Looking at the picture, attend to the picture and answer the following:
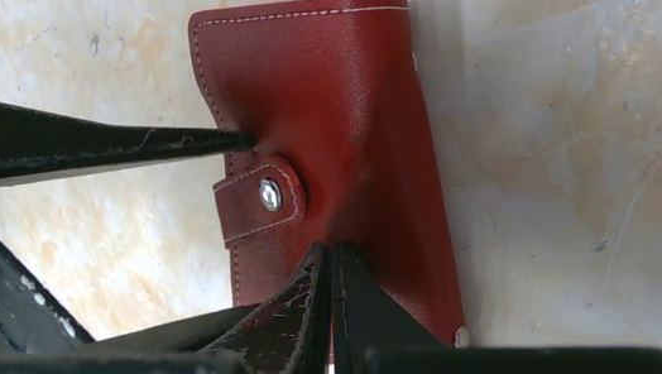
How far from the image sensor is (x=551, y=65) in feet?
0.39

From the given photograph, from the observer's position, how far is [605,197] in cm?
11.9

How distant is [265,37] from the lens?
14.3cm

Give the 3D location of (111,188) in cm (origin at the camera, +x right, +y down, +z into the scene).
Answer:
(-9.9, 0.1, 25.1)

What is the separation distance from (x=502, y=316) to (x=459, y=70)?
0.07 metres

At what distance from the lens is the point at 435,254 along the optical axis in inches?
5.41

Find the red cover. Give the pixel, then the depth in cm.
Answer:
(344,84), 13.0 cm

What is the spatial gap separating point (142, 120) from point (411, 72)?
131 millimetres

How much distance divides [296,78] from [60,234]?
21.7 centimetres

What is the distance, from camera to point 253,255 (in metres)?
0.17

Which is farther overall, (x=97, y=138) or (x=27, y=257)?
(x=27, y=257)

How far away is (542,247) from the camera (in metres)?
0.13

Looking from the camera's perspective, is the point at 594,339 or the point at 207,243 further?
the point at 207,243

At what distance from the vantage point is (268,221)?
0.16 metres

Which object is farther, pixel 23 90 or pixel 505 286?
pixel 23 90

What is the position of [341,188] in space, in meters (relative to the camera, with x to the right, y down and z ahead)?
(0.003, 0.000, 0.139)

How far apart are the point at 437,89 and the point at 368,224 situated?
39 millimetres

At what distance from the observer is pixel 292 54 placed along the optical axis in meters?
0.14
